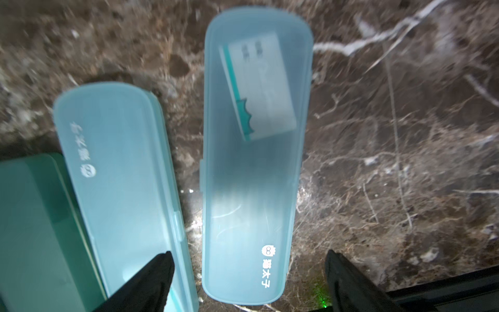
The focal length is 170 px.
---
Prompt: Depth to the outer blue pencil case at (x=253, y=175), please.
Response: 14.2 centimeters

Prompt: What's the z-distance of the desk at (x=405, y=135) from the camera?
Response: 14.5 centimeters

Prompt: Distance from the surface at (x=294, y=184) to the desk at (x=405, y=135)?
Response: 9.9 centimeters

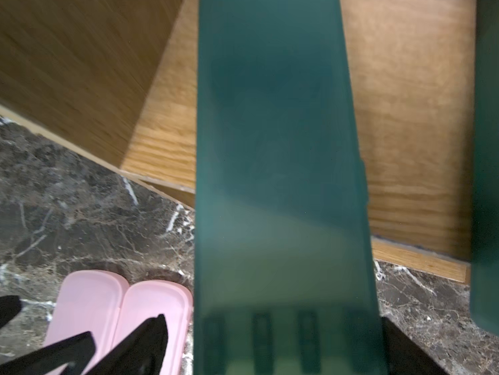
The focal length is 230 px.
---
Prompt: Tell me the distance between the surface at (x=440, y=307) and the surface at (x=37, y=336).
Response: 48.7 centimeters

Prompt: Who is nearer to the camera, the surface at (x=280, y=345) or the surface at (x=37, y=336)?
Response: The surface at (x=280, y=345)

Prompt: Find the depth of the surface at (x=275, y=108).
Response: 10.2 centimeters

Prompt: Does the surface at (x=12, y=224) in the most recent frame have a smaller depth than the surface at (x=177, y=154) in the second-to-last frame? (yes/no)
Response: No

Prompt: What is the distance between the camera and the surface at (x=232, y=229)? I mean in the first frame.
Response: 15.3 centimeters

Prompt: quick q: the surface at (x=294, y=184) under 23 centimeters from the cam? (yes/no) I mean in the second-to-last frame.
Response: Yes

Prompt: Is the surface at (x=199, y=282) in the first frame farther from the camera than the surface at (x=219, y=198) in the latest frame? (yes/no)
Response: Yes

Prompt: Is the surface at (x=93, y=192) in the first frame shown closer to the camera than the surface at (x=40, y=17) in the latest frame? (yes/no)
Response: No

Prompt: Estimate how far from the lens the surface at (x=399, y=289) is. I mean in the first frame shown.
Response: 17.4 centimeters

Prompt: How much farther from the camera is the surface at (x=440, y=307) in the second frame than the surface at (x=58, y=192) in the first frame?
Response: 10.1 centimeters

